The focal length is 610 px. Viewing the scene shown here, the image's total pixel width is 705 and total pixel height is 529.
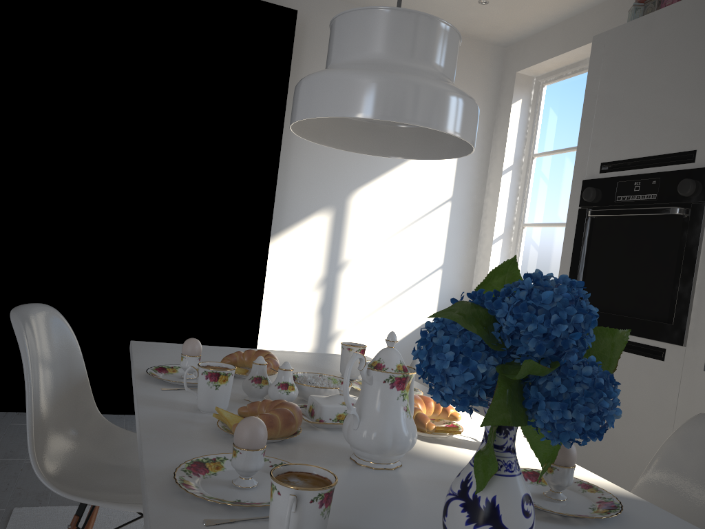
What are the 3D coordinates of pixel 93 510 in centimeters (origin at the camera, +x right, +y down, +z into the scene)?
(-68, 58, 160)

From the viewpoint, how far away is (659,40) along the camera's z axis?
231cm

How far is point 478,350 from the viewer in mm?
685

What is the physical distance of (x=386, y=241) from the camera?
13.2 feet

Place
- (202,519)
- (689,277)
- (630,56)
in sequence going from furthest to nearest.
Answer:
(630,56)
(689,277)
(202,519)

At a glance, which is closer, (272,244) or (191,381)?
(191,381)

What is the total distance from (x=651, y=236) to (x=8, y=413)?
3103mm

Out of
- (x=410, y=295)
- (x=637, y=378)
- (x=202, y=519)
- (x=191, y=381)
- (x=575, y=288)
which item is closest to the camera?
(x=575, y=288)

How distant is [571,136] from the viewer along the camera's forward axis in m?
3.77

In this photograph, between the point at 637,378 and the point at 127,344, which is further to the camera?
the point at 127,344

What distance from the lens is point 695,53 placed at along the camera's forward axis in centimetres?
216

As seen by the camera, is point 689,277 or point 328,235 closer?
point 689,277

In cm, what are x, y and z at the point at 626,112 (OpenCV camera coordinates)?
(109, -70, 243)

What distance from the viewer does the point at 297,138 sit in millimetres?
3744

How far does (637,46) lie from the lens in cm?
241

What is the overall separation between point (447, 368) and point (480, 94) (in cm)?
383

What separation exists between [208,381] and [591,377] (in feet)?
2.56

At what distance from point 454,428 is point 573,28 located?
10.2 feet

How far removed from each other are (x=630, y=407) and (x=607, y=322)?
33cm

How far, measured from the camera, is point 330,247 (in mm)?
3885

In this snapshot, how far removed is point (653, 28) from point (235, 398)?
2125 mm

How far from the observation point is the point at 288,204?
376 centimetres

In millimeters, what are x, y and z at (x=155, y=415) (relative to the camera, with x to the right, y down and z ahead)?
(-377, 243, 1167)
